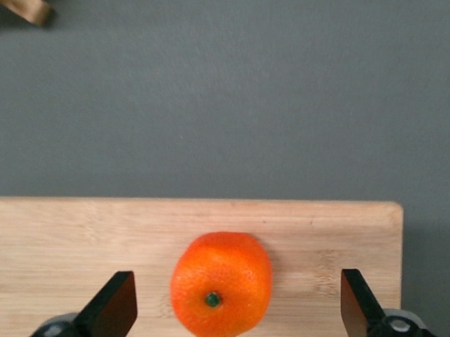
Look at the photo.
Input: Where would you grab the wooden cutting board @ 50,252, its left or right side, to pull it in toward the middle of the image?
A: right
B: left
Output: A
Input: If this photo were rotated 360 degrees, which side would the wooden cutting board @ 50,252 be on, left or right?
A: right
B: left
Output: B
